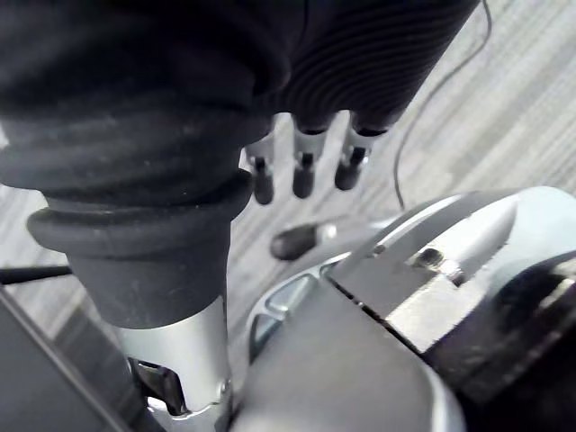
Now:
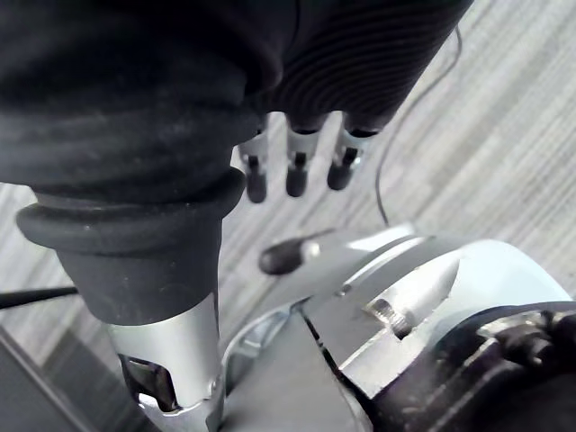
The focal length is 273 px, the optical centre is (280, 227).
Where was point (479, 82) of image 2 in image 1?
[507, 66]
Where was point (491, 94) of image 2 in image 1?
[520, 80]
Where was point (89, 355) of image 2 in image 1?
[99, 333]
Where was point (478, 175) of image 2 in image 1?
[501, 165]
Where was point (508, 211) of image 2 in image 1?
hidden
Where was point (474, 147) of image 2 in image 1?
[499, 134]
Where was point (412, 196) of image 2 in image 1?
[431, 184]
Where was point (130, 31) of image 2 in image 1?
on the gripper
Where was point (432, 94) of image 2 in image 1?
[458, 77]
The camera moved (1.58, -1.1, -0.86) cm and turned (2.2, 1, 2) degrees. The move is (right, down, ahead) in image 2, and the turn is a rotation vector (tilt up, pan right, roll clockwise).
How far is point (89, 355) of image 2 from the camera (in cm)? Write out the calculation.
Same point in image 1: (99, 333)
Lens distortion: small
Corrected for the turn = (99, 333) rotated by (-2.2, -1, -2) degrees = (93, 353)
Disparity in x = 93 - 89 = 4 px, too small to triangulate
Depth: about 67.3 cm
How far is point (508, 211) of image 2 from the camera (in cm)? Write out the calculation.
Same point in image 1: hidden, so can't triangulate
Depth: about 50.0 cm
